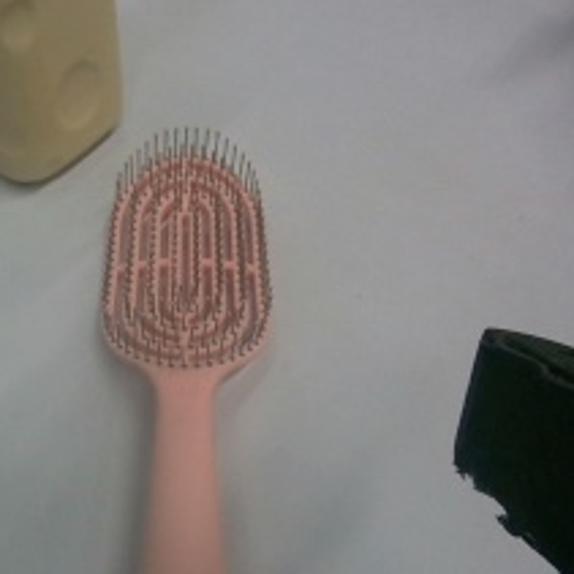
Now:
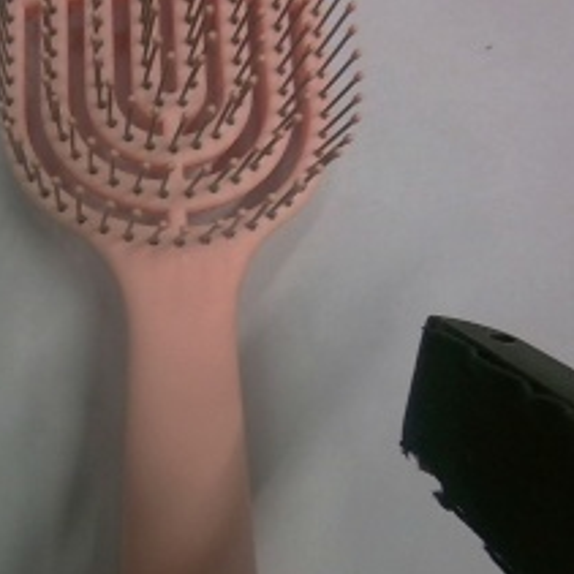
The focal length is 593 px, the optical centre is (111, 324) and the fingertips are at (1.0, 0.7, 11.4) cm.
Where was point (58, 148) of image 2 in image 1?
[128, 328]
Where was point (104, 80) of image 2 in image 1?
[152, 301]
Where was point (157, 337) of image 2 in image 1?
[170, 407]
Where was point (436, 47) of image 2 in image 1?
[329, 297]
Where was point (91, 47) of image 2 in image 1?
[147, 288]
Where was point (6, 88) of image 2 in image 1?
[106, 305]
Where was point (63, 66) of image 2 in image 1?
[133, 295]
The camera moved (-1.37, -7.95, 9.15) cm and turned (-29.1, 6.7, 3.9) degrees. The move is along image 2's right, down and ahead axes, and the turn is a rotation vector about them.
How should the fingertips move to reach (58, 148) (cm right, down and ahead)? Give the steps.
Match in image 1: (128, 328)
Lens distortion: small
With the camera's turn undone = (128, 328) rotated by (29.1, -6.7, -3.9) degrees = (43, 0)
Parallax in y = 0 − 148 = -148 px
Pixels from centre = 0 − 324 = -324 px
Depth = (focal length × move down − pixels from centre × move ahead) / parallax = (593 × (-7.95) − (-324) × 9.15) / (-148) = (-4714.35 − (-2964.6)) / (-148) = -1749.75 / (-148) = 11.8 cm
Right of the camera = (x − centre x) × depth / focal length = (58 − 111) × 11.8 / 593 = -1.1 cm
Down from the camera = (y − centre y) × depth / focal length = (148 − 324) × 11.8 / 593 = -3.5 cm
Offset = (right, down, depth) − fingertips = (-1.1, -3.5, 11.8) − (1.0, 0.7, 11.4) = (-2.1, -4.2, 0.4) cm
If I closed now, would that point be between the fingertips? no
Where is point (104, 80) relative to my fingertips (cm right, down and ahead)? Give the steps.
Match in image 1: (152, 301)
Lens distortion: small
With the camera's turn undone = (152, 301) rotated by (29.1, -6.7, -3.9) degrees = (68, -38)
Parallax in y = -38 − 80 = -118 px
Pixels from centre = -38 − 324 = -362 px
Depth = (focal length × move down − pixels from centre × move ahead) / parallax = (593 × (-7.95) − (-362) × 9.15) / (-118) = (-4714.35 − (-3312.3)) / (-118) = -1402.05 / (-118) = 11.9 cm
Right of the camera = (x − centre x) × depth / focal length = (104 − 111) × 11.9 / 593 = -0.1 cm
Down from the camera = (y − centre y) × depth / focal length = (80 − 324) × 11.9 / 593 = -4.9 cm
Offset = (right, down, depth) − fingertips = (-0.1, -4.9, 11.9) − (1.0, 0.7, 11.4) = (-1.1, -5.6, 0.5) cm
If I closed now, would that point be between the fingertips? no
